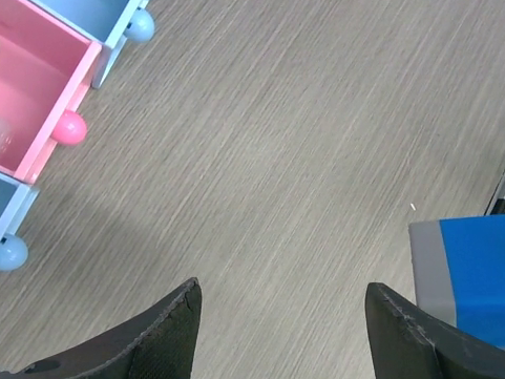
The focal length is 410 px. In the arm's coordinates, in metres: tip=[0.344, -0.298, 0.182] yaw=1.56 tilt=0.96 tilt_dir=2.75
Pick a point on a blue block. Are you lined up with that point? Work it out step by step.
Blue block: pixel (476, 281)
Spot straight below the gripper: (177, 259)
Gap right in the image ≈ 0.031 m
Gap up in the image ≈ 0.006 m (measured in the arm's xy plane; from this camera angle, the point appears below the landing spot)
Image right, in the arm's axes = (cos(yaw), sin(yaw)) = (cos(1.56), sin(1.56)) = (0.011, 1.000)
Image up, in the arm's axes = (-sin(yaw), cos(yaw)) = (-1.000, 0.011)
Move = gap right * image right + gap up * image up = 0.031 * (0.011, 1.000) + 0.006 * (-1.000, 0.011) = (-0.006, 0.031) m
New position = tip + move = (0.344, -0.298) + (-0.006, 0.031) = (0.338, -0.267) m
Distance to move = sqrt((-0.006)^2 + 0.031^2) = 0.032 m
Lined up (within 0.02 m)? 0.032 >= 0.02, so no
